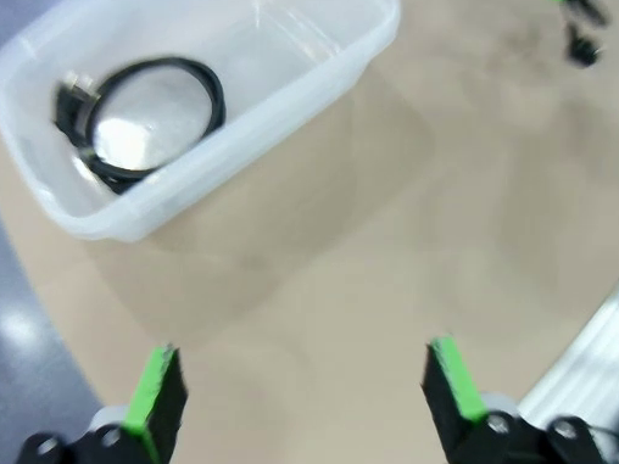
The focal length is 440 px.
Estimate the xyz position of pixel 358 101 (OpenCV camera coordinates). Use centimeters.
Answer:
(5.1, -13.5, 44.1)

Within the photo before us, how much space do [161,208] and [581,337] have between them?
22.96 inches

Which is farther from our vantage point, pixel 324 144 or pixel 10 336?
pixel 10 336

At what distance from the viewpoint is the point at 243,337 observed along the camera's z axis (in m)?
0.371

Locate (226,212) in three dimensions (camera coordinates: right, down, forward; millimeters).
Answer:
(-76, -18, 398)

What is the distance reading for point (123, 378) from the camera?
0.352 metres

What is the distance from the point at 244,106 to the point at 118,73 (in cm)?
13.3

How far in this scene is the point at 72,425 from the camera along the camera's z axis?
3.632ft

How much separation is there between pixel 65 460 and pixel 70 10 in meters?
0.383

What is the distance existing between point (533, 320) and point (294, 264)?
24.4cm

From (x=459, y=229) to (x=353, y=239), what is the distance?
0.107m

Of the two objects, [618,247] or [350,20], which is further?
[618,247]

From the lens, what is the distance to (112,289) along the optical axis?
0.372m

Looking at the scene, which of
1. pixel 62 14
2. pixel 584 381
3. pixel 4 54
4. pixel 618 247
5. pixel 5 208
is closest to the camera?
pixel 4 54

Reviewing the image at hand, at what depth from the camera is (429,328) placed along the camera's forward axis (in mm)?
386

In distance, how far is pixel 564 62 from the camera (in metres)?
0.491

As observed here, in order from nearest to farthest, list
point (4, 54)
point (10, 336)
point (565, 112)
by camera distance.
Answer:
point (4, 54)
point (565, 112)
point (10, 336)

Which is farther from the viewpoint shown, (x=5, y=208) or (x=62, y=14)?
(x=5, y=208)

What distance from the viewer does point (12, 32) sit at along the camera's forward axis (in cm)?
146.6

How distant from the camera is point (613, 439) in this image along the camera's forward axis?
50.7 centimetres

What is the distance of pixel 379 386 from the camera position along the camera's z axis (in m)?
0.369

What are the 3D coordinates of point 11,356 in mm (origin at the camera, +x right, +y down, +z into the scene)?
(-951, 392, 1144)

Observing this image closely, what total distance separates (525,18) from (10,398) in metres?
1.610
